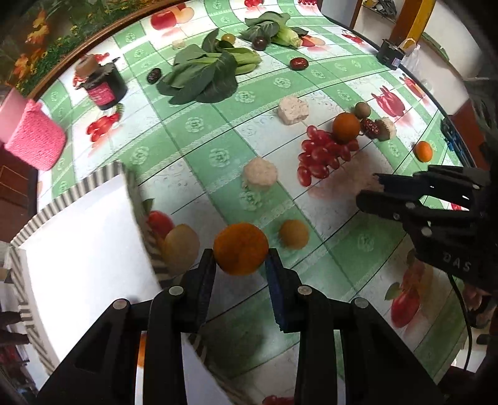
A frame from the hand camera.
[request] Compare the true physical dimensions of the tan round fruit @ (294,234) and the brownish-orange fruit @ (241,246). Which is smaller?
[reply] the tan round fruit
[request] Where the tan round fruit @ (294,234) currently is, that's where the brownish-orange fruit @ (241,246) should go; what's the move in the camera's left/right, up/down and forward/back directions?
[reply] 4.0 cm right; 0.1 cm up; 3.3 cm forward
